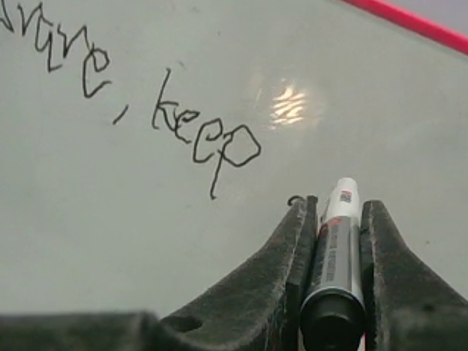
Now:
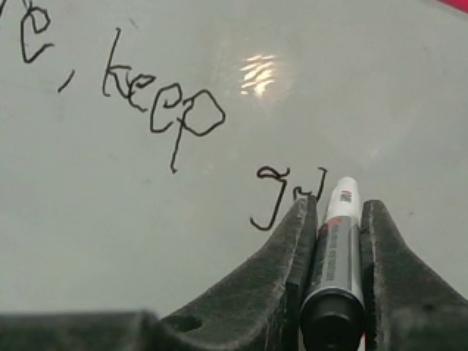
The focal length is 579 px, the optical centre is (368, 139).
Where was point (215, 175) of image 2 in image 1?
[250, 203]
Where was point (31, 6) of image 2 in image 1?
[93, 48]
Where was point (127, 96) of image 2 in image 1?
[173, 129]
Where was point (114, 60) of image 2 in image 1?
[163, 97]
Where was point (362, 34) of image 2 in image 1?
[386, 78]
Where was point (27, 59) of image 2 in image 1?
[87, 94]
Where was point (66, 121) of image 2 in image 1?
[119, 150]
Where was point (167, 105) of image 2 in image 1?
[209, 137]
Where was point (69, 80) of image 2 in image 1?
[123, 113]
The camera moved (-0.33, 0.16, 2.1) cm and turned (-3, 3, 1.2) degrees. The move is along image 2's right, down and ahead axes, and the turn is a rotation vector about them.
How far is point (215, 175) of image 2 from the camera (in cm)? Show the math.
Same point in image 1: (250, 203)
Lens distortion: small
With the camera's turn undone = (250, 203) rotated by (3, -3, -1.2) degrees = (220, 176)
Disparity in x = 220 - 215 = 5 px, too small to triangulate
Estimated depth ~ 23.4 cm
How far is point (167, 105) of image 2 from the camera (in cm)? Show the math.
Same point in image 1: (209, 137)
Lens distortion: small
With the camera's turn undone = (209, 137) rotated by (3, -3, -1.2) degrees = (175, 110)
Disparity in x = 175 - 167 = 8 px, too small to triangulate
Estimated depth ~ 23.1 cm
